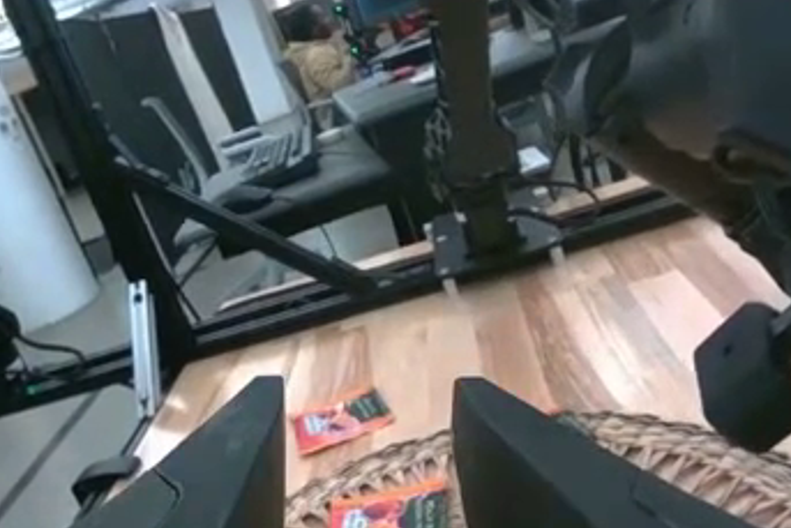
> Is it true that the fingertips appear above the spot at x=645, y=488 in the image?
yes
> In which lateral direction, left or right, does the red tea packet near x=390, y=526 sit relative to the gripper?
right
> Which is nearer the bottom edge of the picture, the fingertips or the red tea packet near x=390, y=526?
the red tea packet near x=390, y=526
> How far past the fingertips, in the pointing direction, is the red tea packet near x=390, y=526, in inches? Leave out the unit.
10.2
